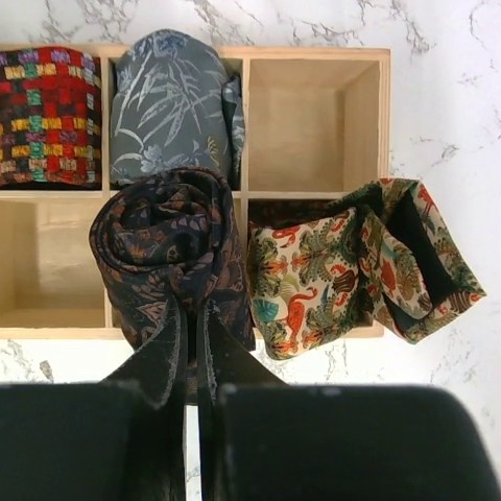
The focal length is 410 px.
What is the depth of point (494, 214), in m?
0.285
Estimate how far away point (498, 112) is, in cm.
28.2
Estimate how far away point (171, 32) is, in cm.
19.6
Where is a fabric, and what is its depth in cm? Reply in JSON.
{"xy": [19, 110], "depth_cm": 19.7}
